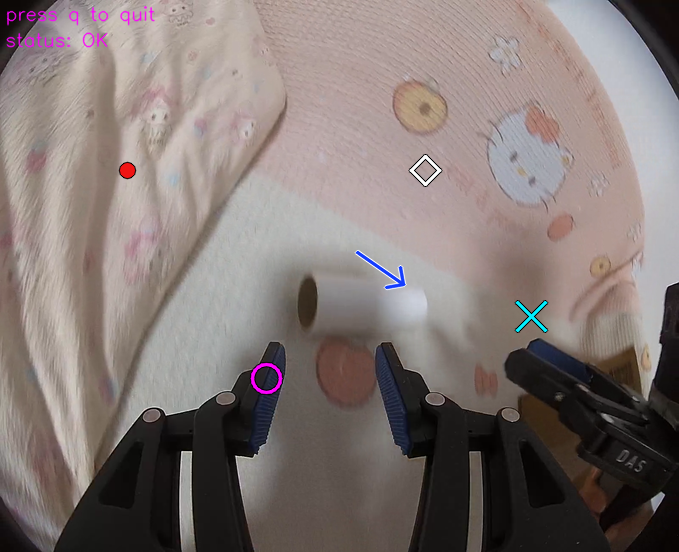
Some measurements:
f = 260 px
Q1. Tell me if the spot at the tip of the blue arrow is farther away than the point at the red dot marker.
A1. Yes

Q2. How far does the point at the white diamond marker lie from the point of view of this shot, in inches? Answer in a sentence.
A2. The z-distance from the camera to the point at the white diamond marker is 11.0 inches.

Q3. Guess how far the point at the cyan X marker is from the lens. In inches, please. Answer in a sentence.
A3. The distance between the camera and the point at the cyan X marker comes out to 15.7 inches.

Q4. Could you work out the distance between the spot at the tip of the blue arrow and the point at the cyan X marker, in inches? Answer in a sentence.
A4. The spot at the tip of the blue arrow and the point at the cyan X marker sit about 13.5 inches from each other.

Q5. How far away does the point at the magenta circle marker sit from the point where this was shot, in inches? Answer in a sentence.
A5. The distance between the lens and the point at the magenta circle marker is 3.5 inches.

